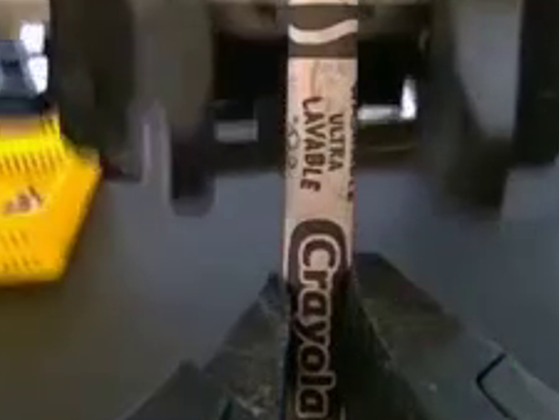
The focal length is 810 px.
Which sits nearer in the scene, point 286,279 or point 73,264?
point 286,279

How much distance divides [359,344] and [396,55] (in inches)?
3.84

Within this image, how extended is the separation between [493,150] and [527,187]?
15.98 inches

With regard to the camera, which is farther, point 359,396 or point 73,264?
point 73,264

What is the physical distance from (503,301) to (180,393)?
0.378m

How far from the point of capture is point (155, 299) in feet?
1.518

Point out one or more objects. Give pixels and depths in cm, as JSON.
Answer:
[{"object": "grey crayon", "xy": [316, 175], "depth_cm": 9.8}]

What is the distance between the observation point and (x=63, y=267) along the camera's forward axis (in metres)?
0.500

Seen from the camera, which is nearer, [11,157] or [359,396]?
[359,396]

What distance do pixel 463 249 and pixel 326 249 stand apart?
0.383m

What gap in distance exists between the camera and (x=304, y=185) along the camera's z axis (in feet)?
0.321

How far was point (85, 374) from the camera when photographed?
1.361 ft

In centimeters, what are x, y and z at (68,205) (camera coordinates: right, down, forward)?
(-13.9, -0.4, 52.0)

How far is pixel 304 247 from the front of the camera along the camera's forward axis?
0.098 metres

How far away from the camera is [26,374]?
1.377 ft

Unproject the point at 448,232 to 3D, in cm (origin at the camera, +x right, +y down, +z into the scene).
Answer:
(9.8, 1.2, 48.5)

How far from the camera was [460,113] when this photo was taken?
13.1 cm

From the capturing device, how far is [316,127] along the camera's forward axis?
0.097 metres
